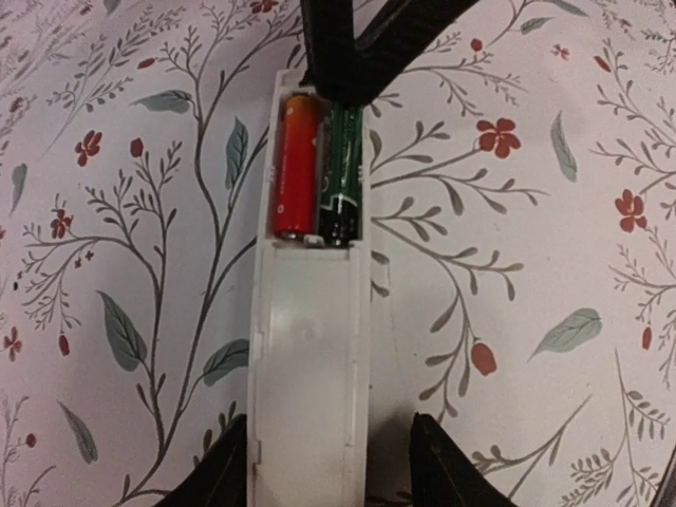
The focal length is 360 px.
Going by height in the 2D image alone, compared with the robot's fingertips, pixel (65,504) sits lower.
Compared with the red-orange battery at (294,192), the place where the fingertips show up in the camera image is lower.
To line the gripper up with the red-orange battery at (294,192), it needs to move 1 centimeter left.
